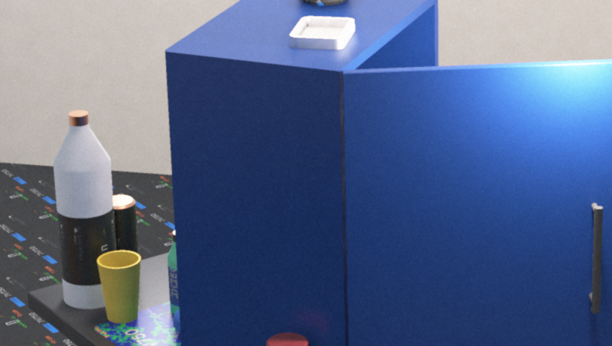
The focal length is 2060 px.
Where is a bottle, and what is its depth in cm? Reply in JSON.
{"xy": [83, 212], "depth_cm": 316.7}
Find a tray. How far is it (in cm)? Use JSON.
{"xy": [322, 32], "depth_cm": 277.8}
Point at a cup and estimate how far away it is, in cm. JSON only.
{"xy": [120, 285], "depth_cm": 314.5}
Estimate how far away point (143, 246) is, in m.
5.457
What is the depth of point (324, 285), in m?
2.761
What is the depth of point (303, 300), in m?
2.783
